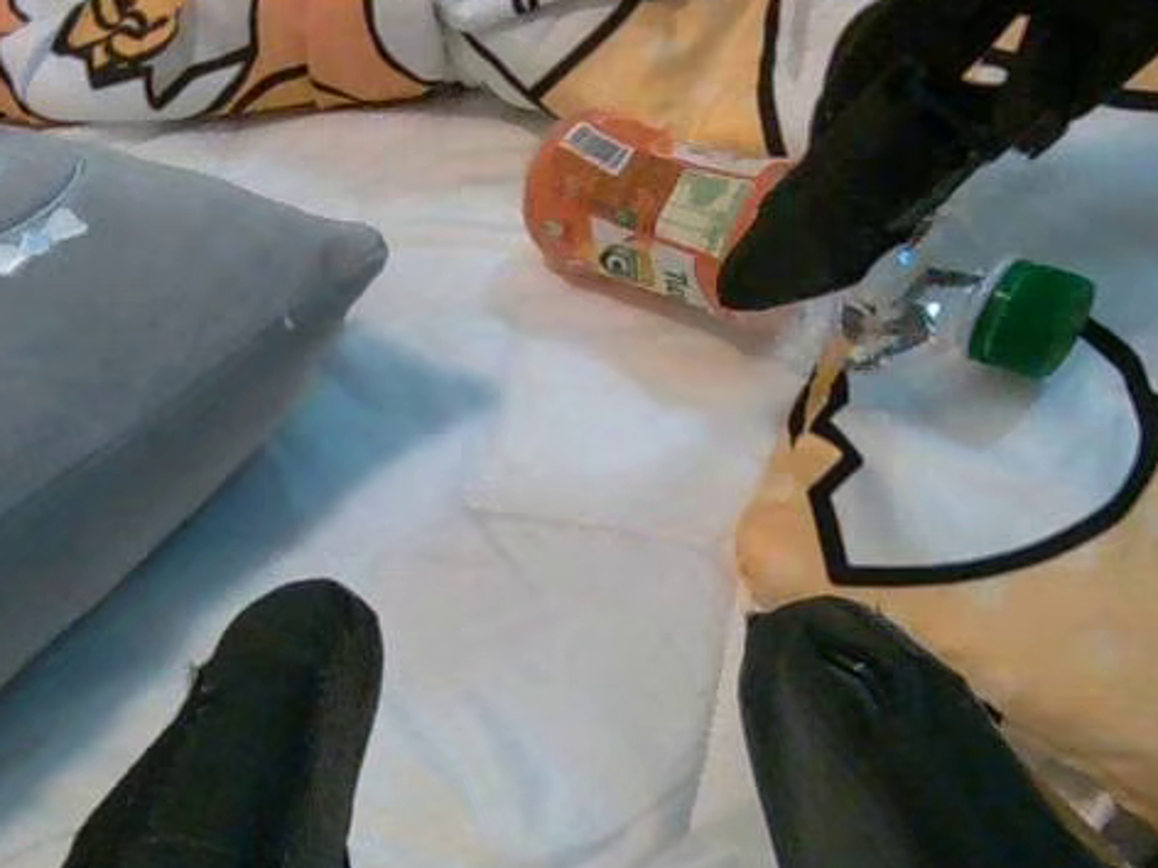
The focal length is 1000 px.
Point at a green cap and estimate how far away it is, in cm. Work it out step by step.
Pixel: (1031, 319)
Opposite edges: (987, 297), (1075, 341)
Span in pixels = sqrt((1075 - 987)**2 + (341 - 297)**2) = 98 px
Physical span ~ 2.7 cm
Depth = focal length * physical span / span in pixels = 1000 * 2.7 / 98 = 27.6 cm
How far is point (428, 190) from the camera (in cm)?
45.2
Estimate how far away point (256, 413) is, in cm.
30.8
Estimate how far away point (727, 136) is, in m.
0.39
